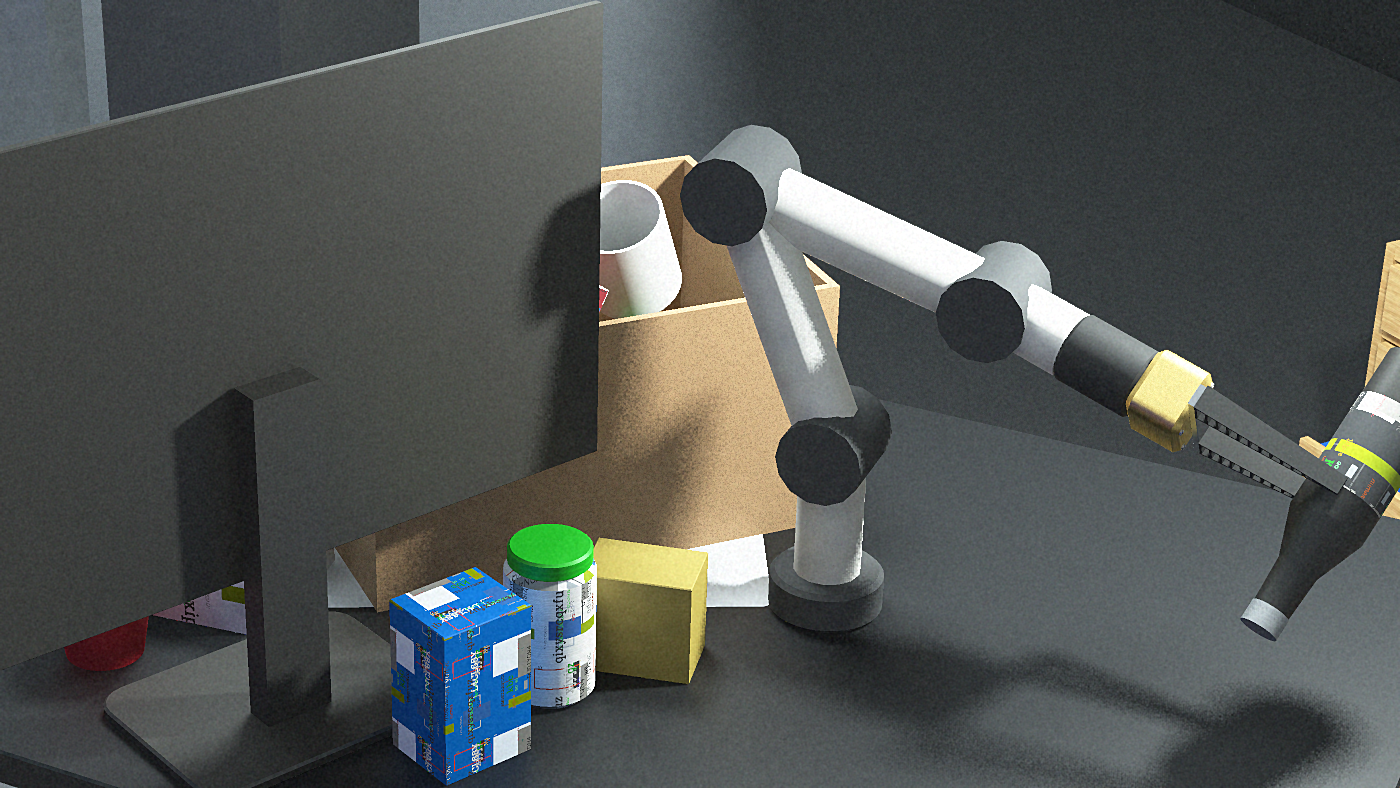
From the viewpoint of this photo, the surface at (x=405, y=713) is 2.04 m away.
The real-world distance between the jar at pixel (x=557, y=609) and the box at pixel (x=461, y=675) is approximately 0.11 m.
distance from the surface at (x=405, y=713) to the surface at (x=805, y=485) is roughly 0.36 m
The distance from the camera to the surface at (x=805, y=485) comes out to 2.18 m.
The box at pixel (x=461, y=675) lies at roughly 1.99 m from the camera.
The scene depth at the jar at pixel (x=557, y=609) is 2.07 m.
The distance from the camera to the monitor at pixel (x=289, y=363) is 1.99 m.
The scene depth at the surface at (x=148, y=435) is 1.93 m.
